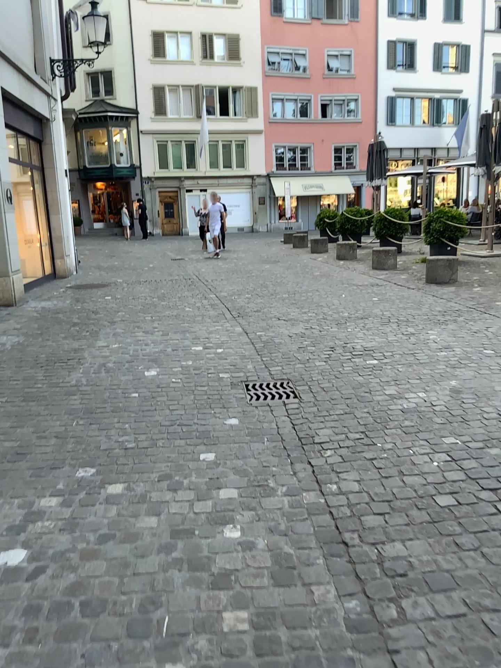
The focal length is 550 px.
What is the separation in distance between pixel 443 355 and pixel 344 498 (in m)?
2.58

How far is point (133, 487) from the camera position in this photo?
8.78ft

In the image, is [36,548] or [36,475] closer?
[36,548]

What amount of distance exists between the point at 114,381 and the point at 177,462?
5.21ft

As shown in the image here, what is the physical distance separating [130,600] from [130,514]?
0.59 metres

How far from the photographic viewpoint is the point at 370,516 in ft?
7.75

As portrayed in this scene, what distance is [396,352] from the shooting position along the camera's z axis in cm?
486

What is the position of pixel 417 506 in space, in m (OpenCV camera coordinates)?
(0.73, 0.78, 2.42)

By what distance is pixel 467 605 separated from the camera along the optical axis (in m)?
1.82

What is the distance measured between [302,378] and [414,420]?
1.12 meters

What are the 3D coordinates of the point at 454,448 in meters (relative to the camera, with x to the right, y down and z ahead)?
(1.09, 0.65, 2.95)

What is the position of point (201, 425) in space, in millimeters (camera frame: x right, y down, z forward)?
(-302, 614, 3453)

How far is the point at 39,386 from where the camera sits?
13.9 ft

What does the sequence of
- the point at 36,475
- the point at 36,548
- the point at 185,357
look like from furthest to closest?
the point at 185,357, the point at 36,475, the point at 36,548

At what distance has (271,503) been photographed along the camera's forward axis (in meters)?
2.50

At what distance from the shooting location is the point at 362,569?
2.03 meters

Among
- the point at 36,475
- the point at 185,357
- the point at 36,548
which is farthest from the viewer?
the point at 185,357

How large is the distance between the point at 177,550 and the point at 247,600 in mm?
406

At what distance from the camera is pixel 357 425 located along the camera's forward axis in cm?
336

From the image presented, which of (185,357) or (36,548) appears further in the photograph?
(185,357)

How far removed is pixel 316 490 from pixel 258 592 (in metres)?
0.77

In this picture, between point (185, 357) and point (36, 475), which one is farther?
point (185, 357)

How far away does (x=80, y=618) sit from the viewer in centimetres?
179
